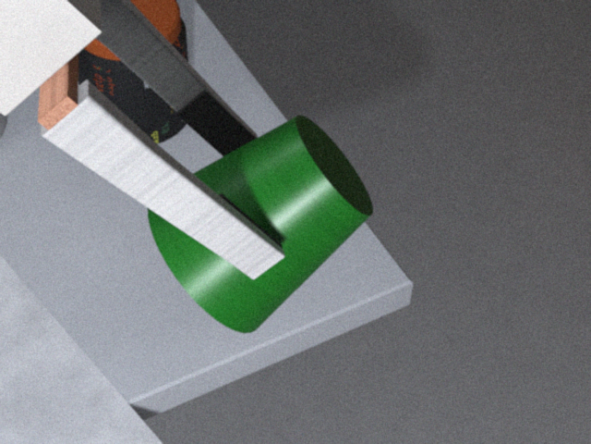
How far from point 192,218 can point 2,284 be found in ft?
1.251

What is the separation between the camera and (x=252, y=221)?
1.467ft

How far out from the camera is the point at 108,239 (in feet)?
2.611

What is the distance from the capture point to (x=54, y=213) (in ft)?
2.663

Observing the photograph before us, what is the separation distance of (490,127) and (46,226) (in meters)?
1.556

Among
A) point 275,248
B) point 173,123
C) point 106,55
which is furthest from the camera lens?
point 173,123

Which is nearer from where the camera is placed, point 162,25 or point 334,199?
point 334,199

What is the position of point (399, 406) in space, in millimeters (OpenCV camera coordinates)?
(172, 306, 1775)

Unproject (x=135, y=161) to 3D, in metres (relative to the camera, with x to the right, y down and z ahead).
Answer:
(-0.060, -0.023, 0.400)

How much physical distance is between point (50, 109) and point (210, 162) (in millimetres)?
474

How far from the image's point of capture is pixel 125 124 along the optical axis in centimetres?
39.2

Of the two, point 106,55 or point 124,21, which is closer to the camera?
point 124,21

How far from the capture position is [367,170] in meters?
2.136

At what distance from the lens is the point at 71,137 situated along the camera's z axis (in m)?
0.387

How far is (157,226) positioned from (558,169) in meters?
1.773

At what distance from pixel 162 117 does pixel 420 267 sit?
1195 millimetres

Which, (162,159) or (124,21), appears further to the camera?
(124,21)

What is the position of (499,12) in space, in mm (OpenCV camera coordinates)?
(473, -486, 2486)

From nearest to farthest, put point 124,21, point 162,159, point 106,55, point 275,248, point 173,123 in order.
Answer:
point 162,159 → point 275,248 → point 124,21 → point 106,55 → point 173,123

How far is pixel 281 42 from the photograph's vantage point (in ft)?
7.864

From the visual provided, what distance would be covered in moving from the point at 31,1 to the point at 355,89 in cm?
194.5

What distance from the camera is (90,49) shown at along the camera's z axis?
2.596ft

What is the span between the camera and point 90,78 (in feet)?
2.654
